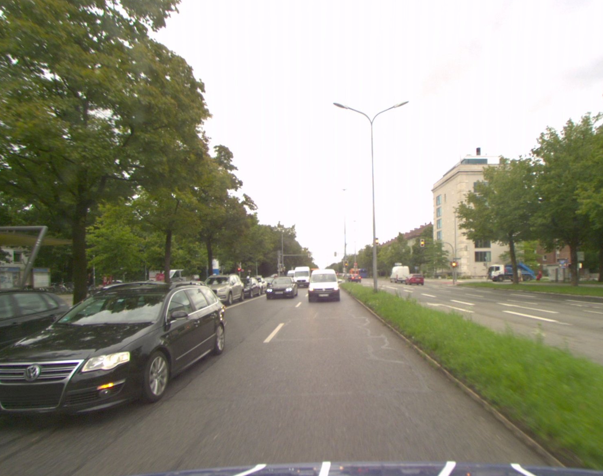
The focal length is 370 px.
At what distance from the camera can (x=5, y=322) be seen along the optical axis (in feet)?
22.6

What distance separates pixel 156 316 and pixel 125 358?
1.96 m

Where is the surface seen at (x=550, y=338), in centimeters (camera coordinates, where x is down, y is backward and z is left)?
(233, -794, -581)

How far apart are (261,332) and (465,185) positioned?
73548 millimetres

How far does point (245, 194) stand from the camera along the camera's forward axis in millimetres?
27731

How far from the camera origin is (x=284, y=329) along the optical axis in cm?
1090

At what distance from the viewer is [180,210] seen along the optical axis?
19.5 meters

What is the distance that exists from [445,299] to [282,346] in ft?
47.5

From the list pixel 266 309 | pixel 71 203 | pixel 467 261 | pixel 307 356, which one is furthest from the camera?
pixel 467 261

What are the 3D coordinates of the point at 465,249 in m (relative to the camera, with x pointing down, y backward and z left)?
(2.38, -72.82, -33.68)

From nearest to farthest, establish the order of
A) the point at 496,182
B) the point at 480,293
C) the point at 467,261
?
the point at 480,293 → the point at 496,182 → the point at 467,261

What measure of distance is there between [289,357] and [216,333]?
4.99 feet

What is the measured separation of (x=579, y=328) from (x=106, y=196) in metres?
14.7

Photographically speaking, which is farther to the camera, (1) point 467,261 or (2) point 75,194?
(1) point 467,261

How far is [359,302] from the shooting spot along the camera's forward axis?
708 inches

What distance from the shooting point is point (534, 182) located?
1005 inches

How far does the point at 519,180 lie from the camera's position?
27.0 metres

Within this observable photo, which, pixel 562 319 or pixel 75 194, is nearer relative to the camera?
pixel 562 319

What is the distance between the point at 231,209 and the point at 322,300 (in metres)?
9.99

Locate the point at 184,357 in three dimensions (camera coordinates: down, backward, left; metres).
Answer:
(1.77, -5.42, 1.71)

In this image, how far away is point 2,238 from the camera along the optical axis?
20.0 m

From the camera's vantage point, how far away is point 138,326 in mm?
6325

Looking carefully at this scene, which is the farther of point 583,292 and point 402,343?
point 583,292
